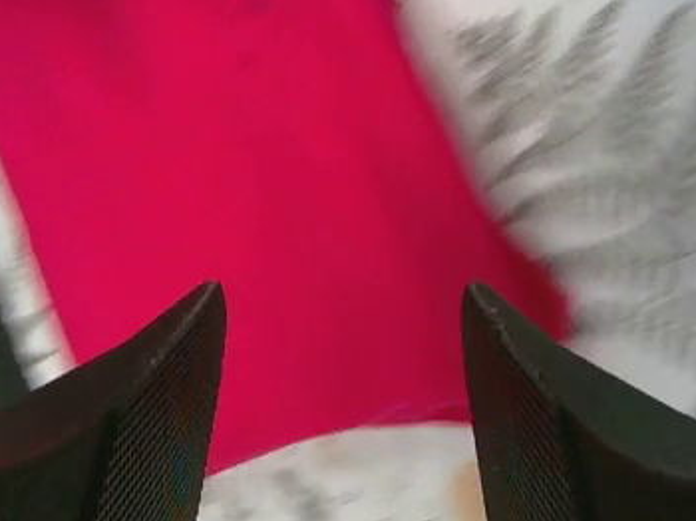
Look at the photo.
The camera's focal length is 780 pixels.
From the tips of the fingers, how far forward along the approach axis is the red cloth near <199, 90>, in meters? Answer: 0.142 m.
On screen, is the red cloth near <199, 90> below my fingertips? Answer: No.
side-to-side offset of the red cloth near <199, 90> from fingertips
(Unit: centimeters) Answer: 5.6 cm left.
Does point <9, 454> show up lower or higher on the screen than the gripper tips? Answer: Lower.
